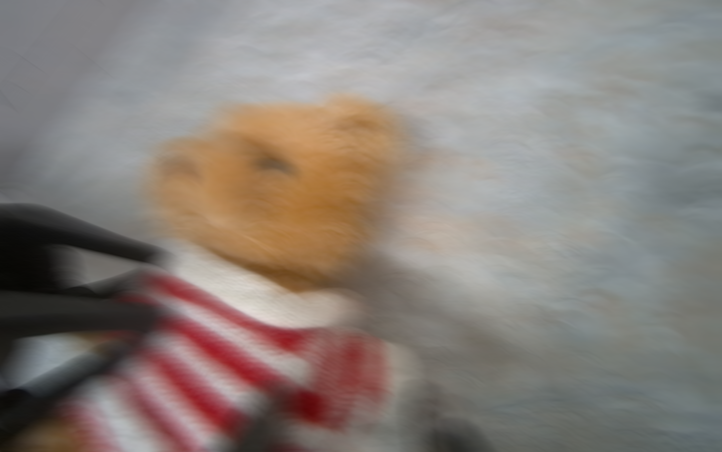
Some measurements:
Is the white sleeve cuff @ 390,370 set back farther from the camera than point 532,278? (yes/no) no
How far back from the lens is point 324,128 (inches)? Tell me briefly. The scene depth at point 324,128 is 5.7 inches.
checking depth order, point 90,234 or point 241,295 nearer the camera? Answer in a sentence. Of point 241,295 and point 90,234, the one nearer the lens is point 241,295.
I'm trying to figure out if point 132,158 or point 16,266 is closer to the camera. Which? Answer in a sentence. Between point 132,158 and point 16,266, the one that comes first in depth is point 16,266.
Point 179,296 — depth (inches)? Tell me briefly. The camera is separated from point 179,296 by 4.8 inches.
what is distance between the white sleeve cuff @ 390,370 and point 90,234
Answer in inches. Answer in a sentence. The 3D distance between the white sleeve cuff @ 390,370 and point 90,234 comes to 6.8 inches.
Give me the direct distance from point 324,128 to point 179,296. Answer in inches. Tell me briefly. distance from point 324,128 to point 179,296 is roughly 4.0 inches
